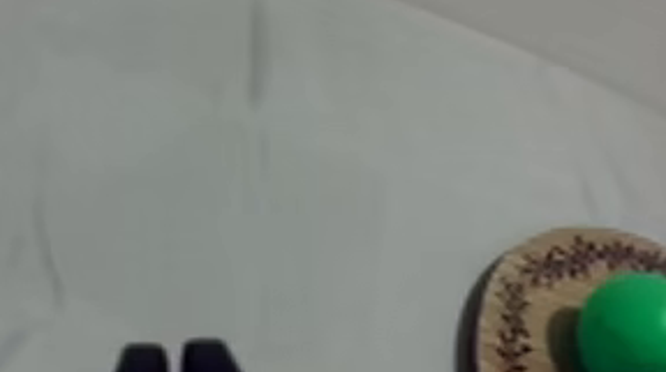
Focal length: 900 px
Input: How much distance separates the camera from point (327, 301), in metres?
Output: around 0.415 metres
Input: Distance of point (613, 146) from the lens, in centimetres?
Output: around 66.1 centimetres
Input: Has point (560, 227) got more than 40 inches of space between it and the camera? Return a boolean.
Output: false
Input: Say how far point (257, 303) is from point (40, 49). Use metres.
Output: around 0.194 metres
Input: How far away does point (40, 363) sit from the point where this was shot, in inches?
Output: around 12.8 inches
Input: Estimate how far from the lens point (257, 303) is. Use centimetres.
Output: around 39.8 centimetres
